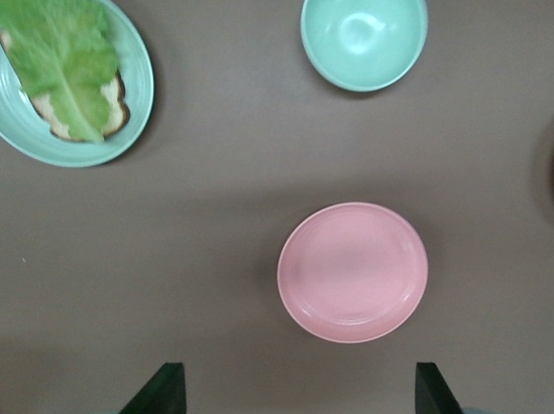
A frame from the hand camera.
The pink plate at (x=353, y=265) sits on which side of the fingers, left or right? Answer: right
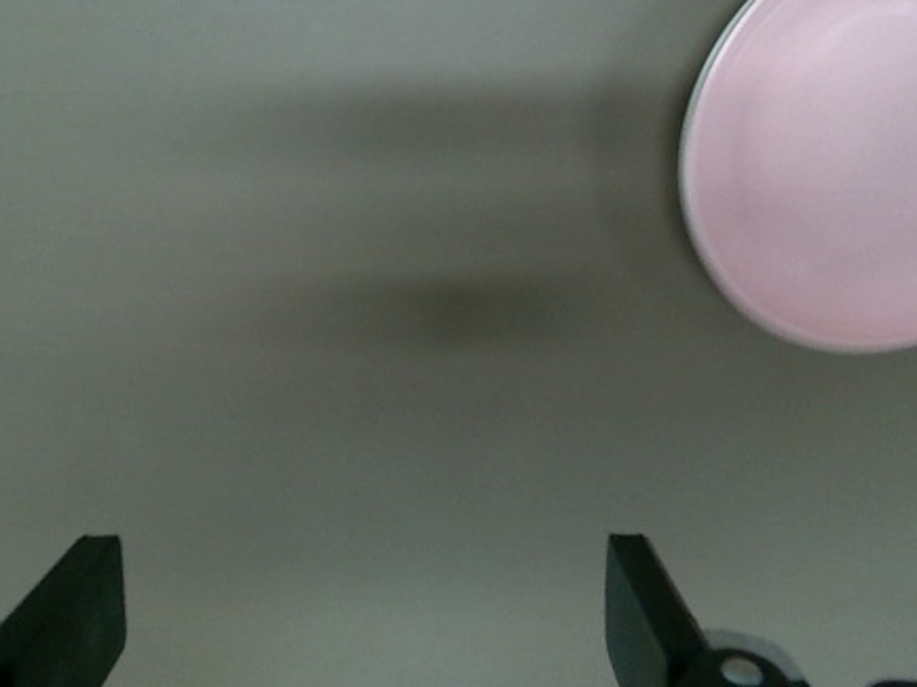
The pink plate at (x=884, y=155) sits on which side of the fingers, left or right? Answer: right
